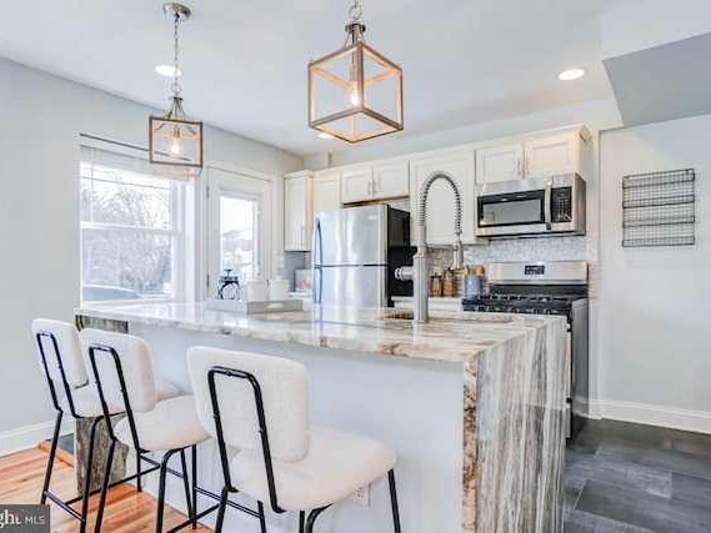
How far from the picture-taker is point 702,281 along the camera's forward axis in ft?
10.3

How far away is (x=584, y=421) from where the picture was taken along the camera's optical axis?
128 inches

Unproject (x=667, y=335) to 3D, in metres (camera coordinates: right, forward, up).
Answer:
(2.29, 3.25, -0.50)

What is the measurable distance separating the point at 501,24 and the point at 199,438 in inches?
97.1

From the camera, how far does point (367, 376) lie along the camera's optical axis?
1.46 m

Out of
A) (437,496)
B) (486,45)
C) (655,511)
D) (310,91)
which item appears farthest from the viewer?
(486,45)

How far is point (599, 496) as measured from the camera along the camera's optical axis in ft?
7.23

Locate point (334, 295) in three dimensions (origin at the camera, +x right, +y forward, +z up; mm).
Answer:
(-194, 4125, -264)

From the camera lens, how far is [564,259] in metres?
3.61

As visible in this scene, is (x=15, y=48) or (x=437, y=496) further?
(x=15, y=48)

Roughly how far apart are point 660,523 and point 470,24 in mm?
2588

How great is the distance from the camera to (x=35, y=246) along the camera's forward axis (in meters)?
3.00

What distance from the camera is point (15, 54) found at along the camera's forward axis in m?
2.79

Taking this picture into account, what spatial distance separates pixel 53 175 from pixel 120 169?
0.52 meters

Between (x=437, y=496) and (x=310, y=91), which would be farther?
(x=310, y=91)

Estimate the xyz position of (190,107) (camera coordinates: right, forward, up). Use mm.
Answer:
(-1336, 3658, 1288)

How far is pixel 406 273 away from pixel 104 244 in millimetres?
2791

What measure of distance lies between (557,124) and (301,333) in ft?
10.7

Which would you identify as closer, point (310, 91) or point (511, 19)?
point (310, 91)

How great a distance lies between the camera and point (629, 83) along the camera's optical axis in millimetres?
2598

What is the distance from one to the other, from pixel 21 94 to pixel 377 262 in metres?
2.76

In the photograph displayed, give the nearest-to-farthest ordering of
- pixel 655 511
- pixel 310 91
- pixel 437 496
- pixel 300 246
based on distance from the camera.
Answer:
pixel 437 496 < pixel 310 91 < pixel 655 511 < pixel 300 246

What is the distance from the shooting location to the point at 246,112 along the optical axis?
12.3 feet
